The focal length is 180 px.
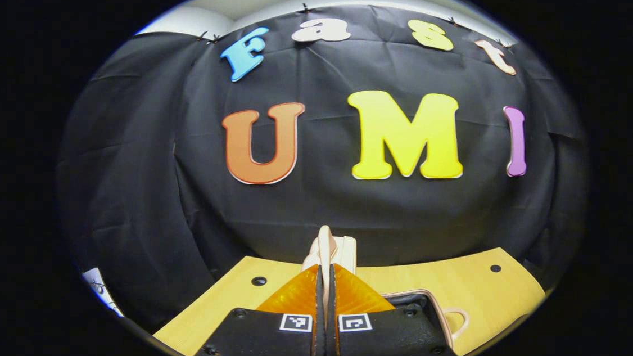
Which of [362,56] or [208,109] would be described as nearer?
[362,56]

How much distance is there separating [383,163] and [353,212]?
184 millimetres

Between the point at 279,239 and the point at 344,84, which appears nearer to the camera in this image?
the point at 344,84

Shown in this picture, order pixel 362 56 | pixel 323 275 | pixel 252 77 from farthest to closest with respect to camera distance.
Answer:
pixel 252 77
pixel 362 56
pixel 323 275

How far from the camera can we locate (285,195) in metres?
0.566

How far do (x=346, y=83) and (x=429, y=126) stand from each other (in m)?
0.295

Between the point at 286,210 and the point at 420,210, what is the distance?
423 mm

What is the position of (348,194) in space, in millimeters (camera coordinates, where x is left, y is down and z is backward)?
(-95, 54, -519)

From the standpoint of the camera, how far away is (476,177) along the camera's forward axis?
1.342 feet

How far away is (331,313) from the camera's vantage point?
6.5 cm

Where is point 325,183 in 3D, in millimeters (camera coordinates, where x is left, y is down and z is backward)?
(-27, 17, -533)

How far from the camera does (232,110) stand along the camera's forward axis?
58.9 cm

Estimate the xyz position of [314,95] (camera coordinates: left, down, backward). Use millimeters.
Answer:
(10, -296, -518)

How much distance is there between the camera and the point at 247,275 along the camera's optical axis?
507 mm

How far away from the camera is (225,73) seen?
1.934 feet

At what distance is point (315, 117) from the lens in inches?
20.59

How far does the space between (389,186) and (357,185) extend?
94mm

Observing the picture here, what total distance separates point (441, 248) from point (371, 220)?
295mm

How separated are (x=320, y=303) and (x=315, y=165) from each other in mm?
475

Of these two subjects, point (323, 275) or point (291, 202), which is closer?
point (323, 275)

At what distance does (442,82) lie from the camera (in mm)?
407

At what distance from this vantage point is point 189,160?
59.3 centimetres

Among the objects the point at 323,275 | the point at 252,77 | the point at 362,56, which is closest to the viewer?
the point at 323,275
